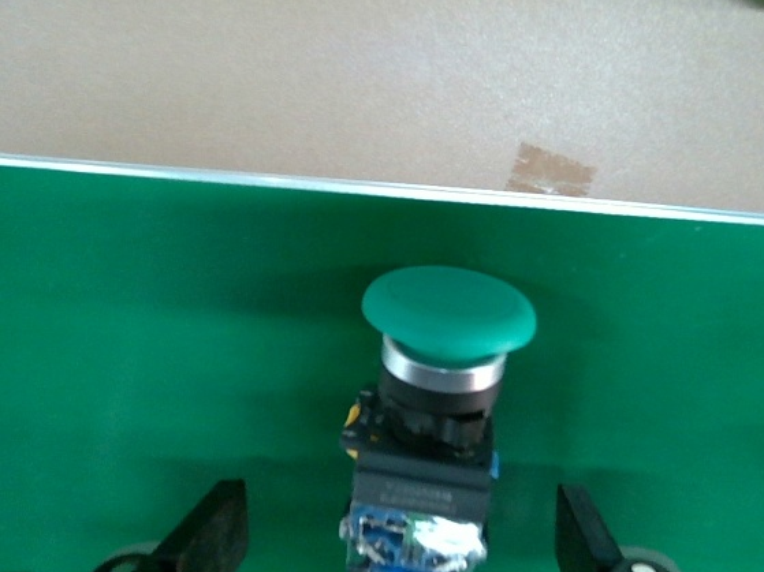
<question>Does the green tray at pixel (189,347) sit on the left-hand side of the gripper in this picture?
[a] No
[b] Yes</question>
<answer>[b] Yes</answer>
